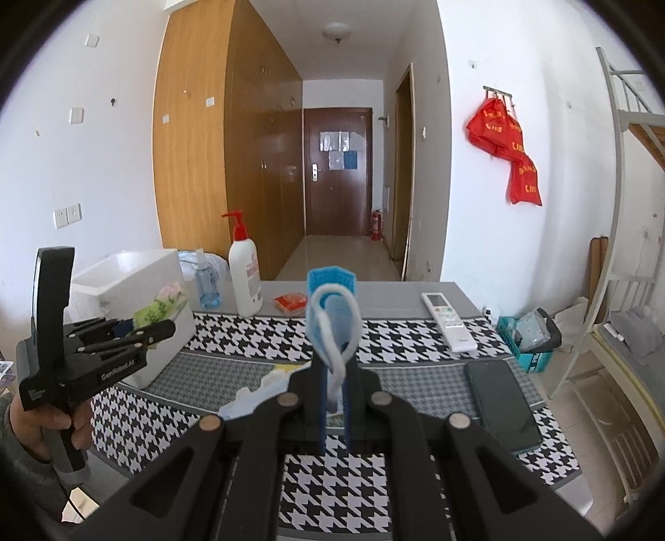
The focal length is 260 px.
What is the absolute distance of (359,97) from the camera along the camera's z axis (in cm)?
307.0

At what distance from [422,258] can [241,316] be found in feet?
5.030

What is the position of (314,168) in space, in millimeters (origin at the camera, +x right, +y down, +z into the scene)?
(-272, -1736, 3574)

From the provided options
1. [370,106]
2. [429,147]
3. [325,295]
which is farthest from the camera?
[370,106]

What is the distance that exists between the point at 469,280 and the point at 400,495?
1.555m

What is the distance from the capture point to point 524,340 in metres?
1.192

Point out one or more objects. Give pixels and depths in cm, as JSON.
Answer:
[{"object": "table", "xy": [416, 291], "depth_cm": 56.2}, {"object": "blue mask", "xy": [333, 308], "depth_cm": 9.4}]

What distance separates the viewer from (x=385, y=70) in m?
2.560

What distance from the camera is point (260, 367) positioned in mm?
350

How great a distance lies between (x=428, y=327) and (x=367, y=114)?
3792mm

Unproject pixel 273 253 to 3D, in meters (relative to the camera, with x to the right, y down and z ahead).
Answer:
(-0.571, -0.289, 2.391)

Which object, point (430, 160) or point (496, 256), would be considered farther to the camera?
point (430, 160)

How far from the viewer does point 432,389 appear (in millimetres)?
301

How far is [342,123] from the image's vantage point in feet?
10.705

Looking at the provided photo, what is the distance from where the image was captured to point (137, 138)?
3.467 feet

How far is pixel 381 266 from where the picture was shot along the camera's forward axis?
9.199ft

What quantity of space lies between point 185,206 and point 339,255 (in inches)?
78.84

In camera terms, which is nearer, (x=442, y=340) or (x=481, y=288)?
(x=442, y=340)
